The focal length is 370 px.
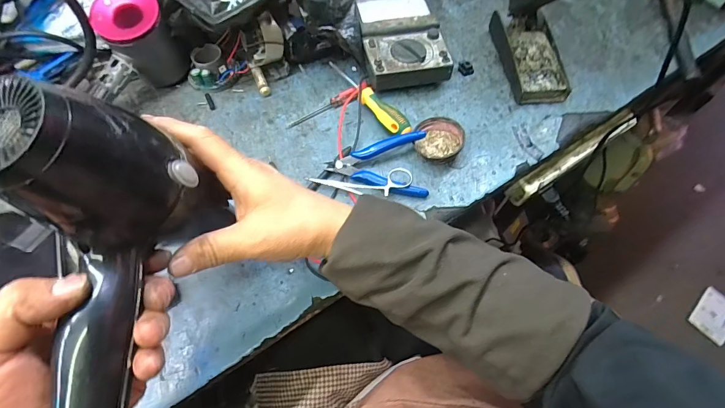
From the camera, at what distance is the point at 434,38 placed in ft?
1.674

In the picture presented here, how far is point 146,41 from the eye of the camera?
1.518 ft

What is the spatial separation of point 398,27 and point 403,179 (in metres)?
0.222

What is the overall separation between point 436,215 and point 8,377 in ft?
1.208

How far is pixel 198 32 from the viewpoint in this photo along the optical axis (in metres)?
0.501

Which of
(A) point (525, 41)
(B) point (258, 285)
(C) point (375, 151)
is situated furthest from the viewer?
(A) point (525, 41)

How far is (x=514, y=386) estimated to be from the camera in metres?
0.299

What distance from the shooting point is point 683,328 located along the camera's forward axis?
1.173 meters

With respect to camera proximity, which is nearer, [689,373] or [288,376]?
[689,373]

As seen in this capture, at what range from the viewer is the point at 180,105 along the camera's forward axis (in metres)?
0.513

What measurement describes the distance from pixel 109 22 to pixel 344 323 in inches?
18.62

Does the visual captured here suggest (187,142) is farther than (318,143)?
No

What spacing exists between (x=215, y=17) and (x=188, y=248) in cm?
31.4

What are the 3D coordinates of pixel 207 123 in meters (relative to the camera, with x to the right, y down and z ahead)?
(-0.209, -0.108, 0.499)

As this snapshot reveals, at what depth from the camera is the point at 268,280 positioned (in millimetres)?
393

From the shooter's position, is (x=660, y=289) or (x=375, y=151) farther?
(x=660, y=289)

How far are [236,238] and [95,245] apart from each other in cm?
8.3

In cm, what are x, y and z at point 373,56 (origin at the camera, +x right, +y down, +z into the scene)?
(1.5, -19.5, 49.0)

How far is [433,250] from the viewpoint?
0.969ft

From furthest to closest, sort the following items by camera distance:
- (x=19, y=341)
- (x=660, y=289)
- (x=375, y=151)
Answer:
(x=660, y=289) > (x=375, y=151) > (x=19, y=341)

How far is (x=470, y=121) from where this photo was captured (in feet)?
1.632

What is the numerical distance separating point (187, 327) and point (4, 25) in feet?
1.646

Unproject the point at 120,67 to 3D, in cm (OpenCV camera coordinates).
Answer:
(-29.9, -16.8, 45.8)
